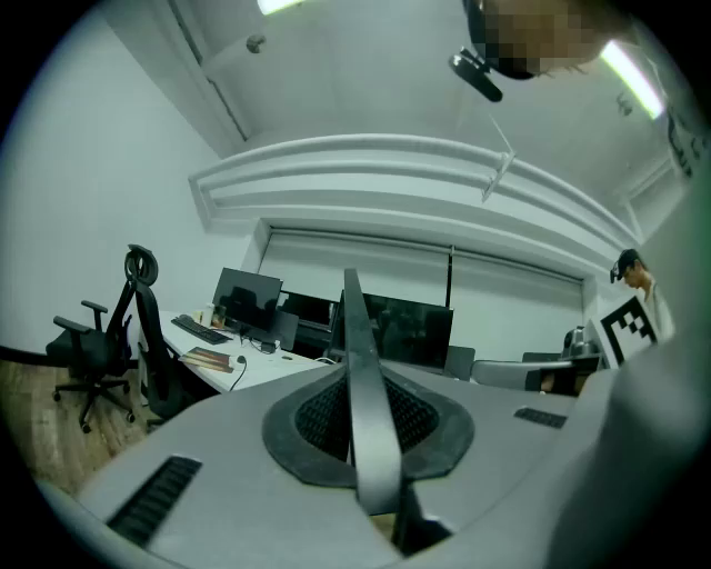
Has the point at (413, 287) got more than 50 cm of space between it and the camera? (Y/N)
Y.
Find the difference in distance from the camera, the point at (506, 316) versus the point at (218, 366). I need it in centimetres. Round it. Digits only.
58
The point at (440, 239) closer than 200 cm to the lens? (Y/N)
Y.
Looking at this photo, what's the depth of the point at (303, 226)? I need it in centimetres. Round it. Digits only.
143
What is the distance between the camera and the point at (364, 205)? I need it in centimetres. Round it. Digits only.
128
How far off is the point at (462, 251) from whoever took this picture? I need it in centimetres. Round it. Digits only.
125
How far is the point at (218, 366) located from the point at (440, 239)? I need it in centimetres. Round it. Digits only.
155
